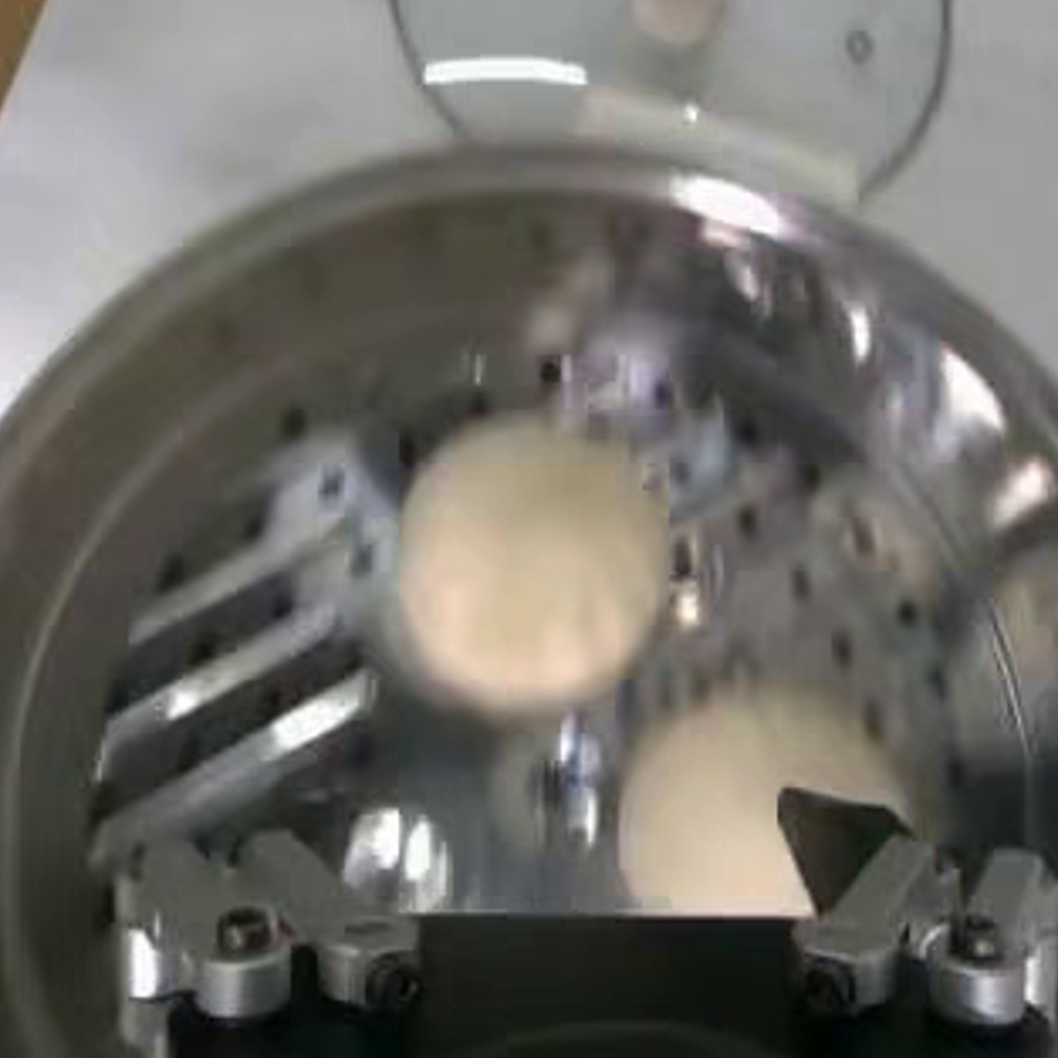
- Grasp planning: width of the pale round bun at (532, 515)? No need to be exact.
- 7 cm
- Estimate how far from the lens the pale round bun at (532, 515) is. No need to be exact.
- Estimated at 27 cm.
